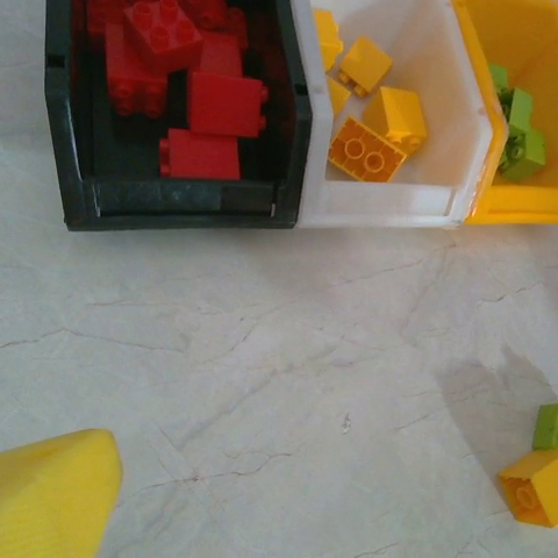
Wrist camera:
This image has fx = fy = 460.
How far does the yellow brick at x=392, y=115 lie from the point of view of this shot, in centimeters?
32.1
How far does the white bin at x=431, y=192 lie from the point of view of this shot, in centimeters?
29.8
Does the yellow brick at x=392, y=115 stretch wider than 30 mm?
Yes
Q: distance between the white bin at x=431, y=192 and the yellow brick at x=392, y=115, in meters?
0.067
